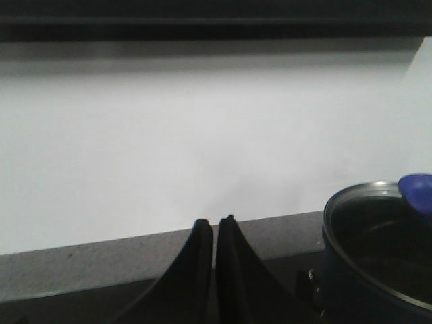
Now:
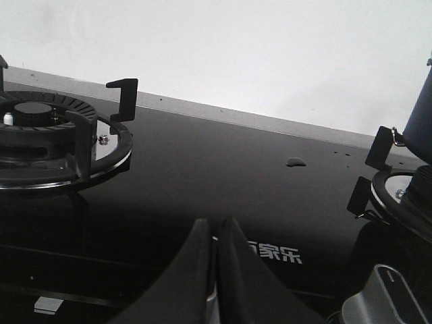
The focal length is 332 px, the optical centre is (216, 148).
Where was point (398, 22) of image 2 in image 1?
[291, 115]
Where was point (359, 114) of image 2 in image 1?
[279, 201]
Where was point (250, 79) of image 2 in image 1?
[162, 203]
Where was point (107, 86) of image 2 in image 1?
out of view
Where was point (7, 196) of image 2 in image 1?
out of view
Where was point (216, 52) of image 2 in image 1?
[117, 191]
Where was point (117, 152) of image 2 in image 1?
out of view
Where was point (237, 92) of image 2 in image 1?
[152, 219]
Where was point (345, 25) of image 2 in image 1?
[241, 131]
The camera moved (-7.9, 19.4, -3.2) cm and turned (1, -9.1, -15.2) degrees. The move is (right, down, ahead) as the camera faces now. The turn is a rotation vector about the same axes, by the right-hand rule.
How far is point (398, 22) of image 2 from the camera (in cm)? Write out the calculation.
Match in image 1: (291, 115)
Lens distortion: small
With the camera's turn undone = (291, 115) rotated by (-1, 9.1, 15.2) degrees = (354, 148)
Disparity in y = 148 - 22 = 126 px
Pixels from centre = 148 - 148 = 0 px
Depth = (focal length * move down - pixels from centre * move ahead) / disparity = (332 * 19.4 - 0 * (-3.2)) / 126 = (6440.8 - 0) / 126 = 6440.8 / 126 = 51.1 cm
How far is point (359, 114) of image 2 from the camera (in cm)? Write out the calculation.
Match in image 1: (279, 201)
Lens distortion: small
With the camera's turn undone = (279, 201) rotated by (-1, 9.1, 15.2) degrees = (318, 232)
Disparity in y = 232 - 114 = 118 px
Pixels from centre = 232 - 148 = 84 px
Depth = (focal length * move down - pixels from centre * move ahead) / disparity = (332 * 19.4 - 84 * (-3.2)) / 118 = (6440.8 - (-268.8)) / 118 = 6709.6 / 118 = 56.9 cm
